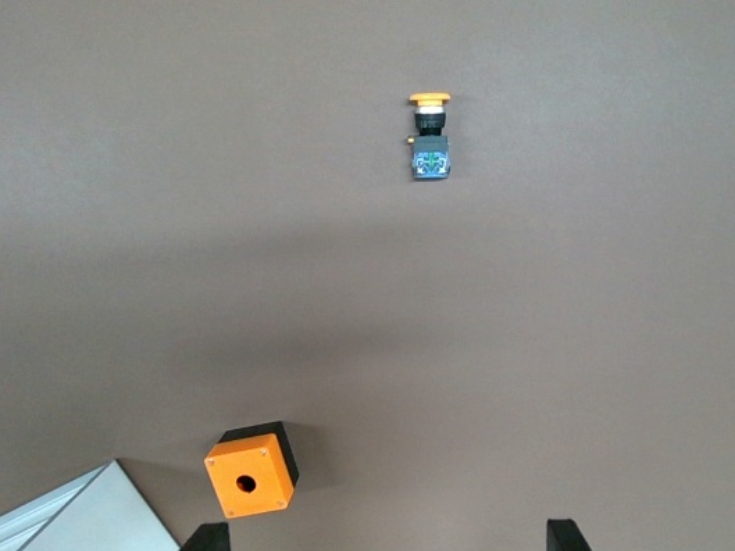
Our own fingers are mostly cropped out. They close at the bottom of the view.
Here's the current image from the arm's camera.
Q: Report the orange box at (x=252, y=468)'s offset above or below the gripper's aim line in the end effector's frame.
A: 12.9 cm down.
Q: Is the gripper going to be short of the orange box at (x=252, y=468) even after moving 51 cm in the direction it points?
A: No.
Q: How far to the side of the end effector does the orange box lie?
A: 16.9 cm to the left.
